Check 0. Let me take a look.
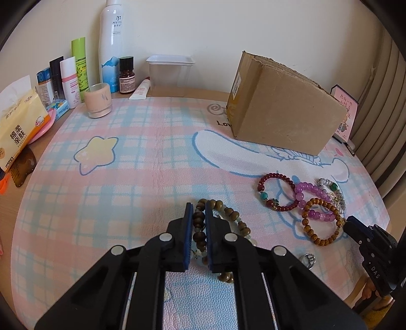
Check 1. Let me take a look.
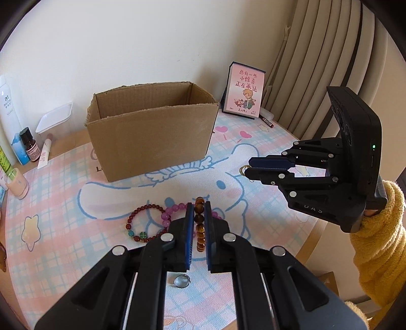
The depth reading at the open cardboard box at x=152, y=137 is 0.197 metres.
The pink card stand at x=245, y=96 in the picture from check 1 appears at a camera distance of 0.394 metres.
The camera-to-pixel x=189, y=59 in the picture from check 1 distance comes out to 0.364 metres.
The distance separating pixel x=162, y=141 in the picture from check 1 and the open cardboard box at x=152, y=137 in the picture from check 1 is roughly 0.018 metres.
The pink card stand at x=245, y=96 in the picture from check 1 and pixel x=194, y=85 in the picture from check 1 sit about 0.207 metres from each other.
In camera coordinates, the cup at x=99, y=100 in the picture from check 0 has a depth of 0.182 metres.
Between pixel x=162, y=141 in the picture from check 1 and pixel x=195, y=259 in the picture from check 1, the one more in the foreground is pixel x=195, y=259 in the picture from check 1.
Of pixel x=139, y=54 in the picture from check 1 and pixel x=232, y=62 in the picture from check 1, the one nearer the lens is pixel x=139, y=54 in the picture from check 1.
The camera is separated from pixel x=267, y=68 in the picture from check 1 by 0.544 metres.
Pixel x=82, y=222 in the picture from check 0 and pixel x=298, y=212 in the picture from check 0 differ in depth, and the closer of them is pixel x=82, y=222 in the picture from check 0.
